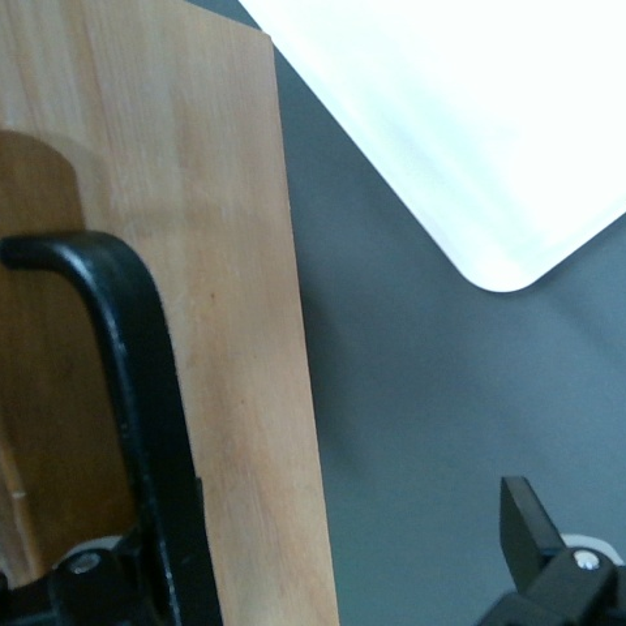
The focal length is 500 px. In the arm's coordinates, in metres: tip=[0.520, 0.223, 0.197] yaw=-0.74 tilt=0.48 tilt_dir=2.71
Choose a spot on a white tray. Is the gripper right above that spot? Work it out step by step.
White tray: pixel (519, 120)
Where the gripper would land: (505, 314)
Error right in the image ~ 0.003 m
Error up in the image ~ 0.124 m
Image right, in the arm's axes = (cos(yaw), sin(yaw)) = (cos(-0.74), sin(-0.74)) = (0.738, -0.674)
Image up, in the arm's axes = (-sin(yaw), cos(yaw)) = (0.674, 0.738)
Move = error right * image right + error up * image up = 0.003 * (0.738, -0.674) + 0.124 * (0.674, 0.738) = (0.086, 0.089) m
New position = tip + move = (0.520, 0.223) + (0.086, 0.089) = (0.606, 0.312) m
Length of the move = sqrt(0.086**2 + 0.089**2) = 0.124 m
Lined up (within 0.02 m)? 0.124 >= 0.02, so no
